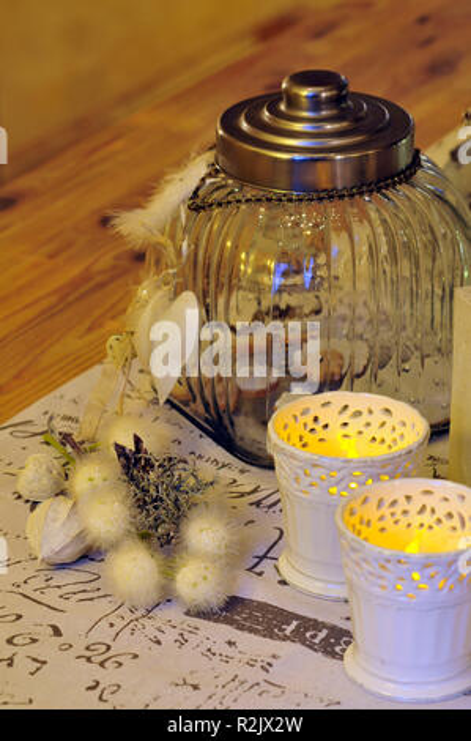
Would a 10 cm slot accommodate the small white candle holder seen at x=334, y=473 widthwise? Yes.
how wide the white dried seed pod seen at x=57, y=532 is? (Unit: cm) 3.6
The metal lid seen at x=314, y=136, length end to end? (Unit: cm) 11.4
